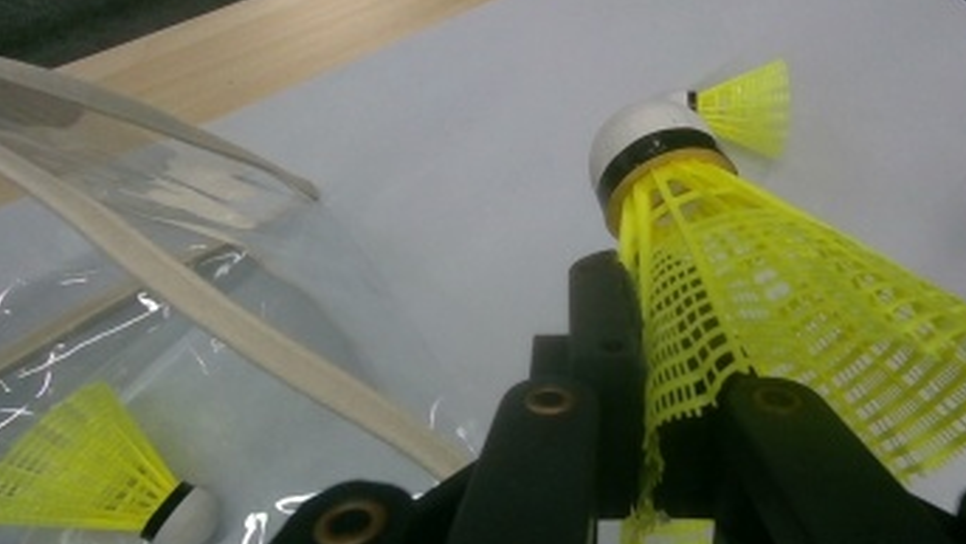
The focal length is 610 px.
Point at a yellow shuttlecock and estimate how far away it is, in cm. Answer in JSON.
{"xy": [83, 474], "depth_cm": 25.7}
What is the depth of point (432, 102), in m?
0.397
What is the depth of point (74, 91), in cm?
21.0
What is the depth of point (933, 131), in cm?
46.1
